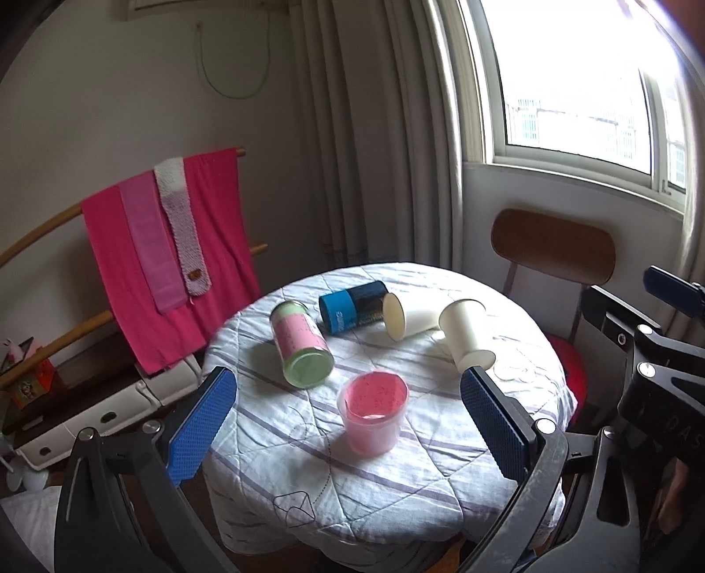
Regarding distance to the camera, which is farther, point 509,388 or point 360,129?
point 360,129

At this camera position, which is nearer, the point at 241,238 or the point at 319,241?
the point at 241,238

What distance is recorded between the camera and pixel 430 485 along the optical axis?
19.8 cm

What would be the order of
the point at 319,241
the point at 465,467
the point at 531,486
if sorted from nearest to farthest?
the point at 531,486, the point at 465,467, the point at 319,241

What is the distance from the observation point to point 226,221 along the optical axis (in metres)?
1.046

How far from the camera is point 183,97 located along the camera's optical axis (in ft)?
3.008

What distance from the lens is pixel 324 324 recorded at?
1.458 ft

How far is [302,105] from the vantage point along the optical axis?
49.25 inches

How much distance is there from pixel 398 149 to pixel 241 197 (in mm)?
843

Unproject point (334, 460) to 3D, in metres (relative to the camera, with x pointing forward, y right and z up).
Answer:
(0.238, -0.012, -0.174)

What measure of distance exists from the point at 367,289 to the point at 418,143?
27.35 inches

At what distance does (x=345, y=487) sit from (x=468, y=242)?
979mm

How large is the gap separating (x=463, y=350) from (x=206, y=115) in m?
1.487

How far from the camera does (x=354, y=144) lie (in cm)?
112.3

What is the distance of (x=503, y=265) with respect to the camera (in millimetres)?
892

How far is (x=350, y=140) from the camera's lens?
111.5cm

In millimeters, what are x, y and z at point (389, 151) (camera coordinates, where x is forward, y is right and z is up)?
(1003, 176, 569)

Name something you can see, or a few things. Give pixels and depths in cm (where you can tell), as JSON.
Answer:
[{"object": "pink translucent cup", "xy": [373, 412]}, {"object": "blue-black can", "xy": [355, 306], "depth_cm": 41.5}, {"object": "round table", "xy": [441, 463], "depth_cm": 21.5}, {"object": "pink-and-green jar", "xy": [304, 351], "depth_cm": 31.4}]
